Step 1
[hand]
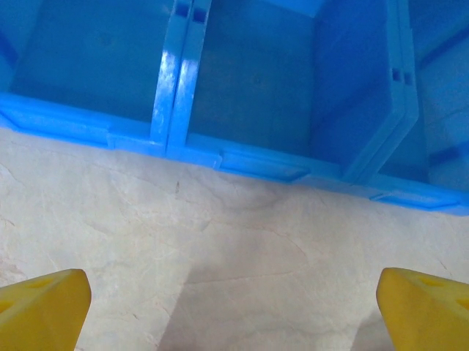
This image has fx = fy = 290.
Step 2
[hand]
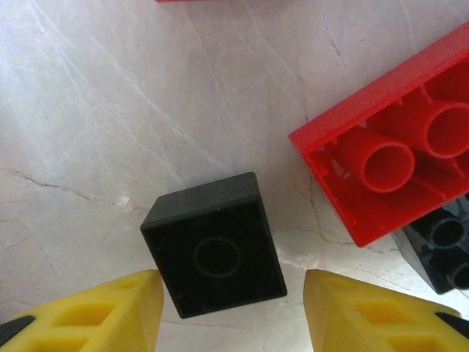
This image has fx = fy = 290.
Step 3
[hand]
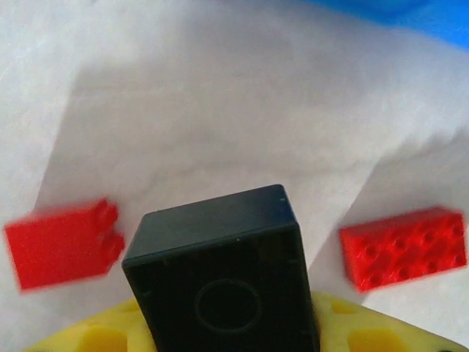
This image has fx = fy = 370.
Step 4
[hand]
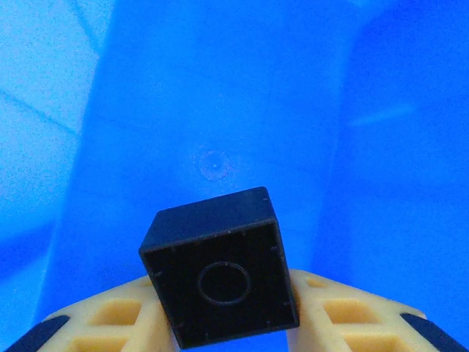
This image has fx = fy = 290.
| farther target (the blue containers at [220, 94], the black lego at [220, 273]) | blue containers |
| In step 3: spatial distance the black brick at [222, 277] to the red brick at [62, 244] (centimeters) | 12.0 |
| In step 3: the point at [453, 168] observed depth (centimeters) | 21.0 |
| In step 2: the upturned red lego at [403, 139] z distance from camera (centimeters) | 7.2 |
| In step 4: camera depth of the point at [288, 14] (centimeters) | 15.6 |
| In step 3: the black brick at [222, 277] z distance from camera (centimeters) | 6.6 |
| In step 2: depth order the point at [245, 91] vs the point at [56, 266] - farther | point at [56, 266] |
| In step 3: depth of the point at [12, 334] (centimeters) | 19.5 |
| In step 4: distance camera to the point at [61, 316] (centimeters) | 6.3 |
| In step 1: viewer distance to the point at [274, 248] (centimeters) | 26.3 |
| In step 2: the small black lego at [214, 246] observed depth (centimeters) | 7.8 |
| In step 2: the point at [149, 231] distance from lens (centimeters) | 7.5 |
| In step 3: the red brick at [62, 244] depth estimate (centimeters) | 16.1 |
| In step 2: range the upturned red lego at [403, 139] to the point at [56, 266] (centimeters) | 12.0 |
